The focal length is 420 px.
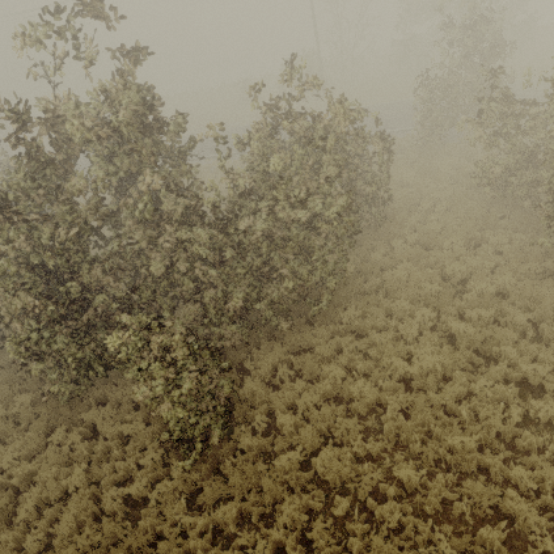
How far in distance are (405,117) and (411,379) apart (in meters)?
21.0

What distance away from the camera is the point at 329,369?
30.9 ft

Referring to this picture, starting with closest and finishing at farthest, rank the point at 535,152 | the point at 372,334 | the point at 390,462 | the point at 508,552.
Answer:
the point at 508,552 < the point at 390,462 < the point at 372,334 < the point at 535,152

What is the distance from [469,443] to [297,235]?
5747 mm

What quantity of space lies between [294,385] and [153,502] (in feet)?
11.8

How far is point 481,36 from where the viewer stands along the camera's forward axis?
20.0 meters

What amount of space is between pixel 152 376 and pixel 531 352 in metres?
7.48

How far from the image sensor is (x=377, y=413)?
8440mm

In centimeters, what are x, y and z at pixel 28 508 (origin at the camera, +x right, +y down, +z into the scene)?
(-495, 468, 849)

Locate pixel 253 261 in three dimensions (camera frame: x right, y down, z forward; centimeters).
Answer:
(-56, -36, 1088)

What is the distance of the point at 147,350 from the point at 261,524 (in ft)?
12.4

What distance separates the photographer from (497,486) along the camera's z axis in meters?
6.13

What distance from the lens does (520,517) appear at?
5.59 m

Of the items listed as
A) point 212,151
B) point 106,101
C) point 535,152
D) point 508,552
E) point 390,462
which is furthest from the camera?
point 212,151

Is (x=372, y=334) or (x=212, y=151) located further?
(x=212, y=151)

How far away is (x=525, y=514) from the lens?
5.73m

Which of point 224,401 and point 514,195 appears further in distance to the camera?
point 514,195

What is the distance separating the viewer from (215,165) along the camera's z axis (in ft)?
82.8

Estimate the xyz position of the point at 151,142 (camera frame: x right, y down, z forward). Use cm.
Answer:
(-272, -292, 983)

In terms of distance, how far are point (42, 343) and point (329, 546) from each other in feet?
21.0

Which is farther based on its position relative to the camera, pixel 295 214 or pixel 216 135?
pixel 295 214

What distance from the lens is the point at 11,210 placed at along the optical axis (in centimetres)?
808

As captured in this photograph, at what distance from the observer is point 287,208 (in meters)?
9.80
